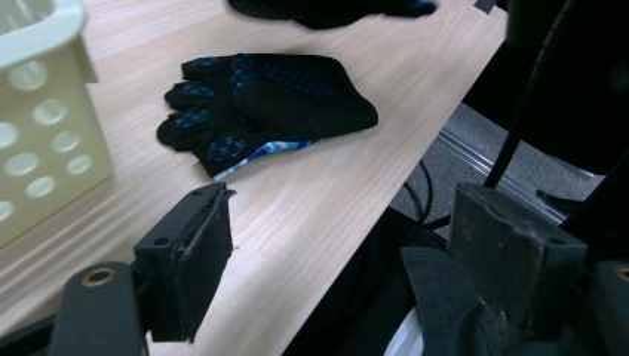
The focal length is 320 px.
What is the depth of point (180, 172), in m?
0.164
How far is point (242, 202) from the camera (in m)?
0.164
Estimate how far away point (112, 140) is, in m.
0.165
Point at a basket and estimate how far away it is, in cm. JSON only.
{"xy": [55, 159], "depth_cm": 11.8}
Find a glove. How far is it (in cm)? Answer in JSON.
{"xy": [258, 104], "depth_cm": 17.8}
